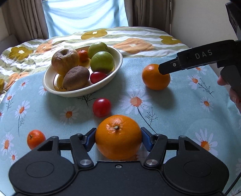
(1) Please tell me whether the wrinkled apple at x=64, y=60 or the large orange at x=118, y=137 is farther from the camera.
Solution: wrinkled apple
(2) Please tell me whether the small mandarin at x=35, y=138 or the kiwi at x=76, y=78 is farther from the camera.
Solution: kiwi
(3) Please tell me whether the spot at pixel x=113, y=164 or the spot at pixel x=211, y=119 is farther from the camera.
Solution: spot at pixel x=211, y=119
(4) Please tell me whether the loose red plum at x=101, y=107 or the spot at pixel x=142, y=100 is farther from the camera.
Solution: spot at pixel x=142, y=100
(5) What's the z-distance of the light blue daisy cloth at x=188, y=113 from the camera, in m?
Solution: 0.183
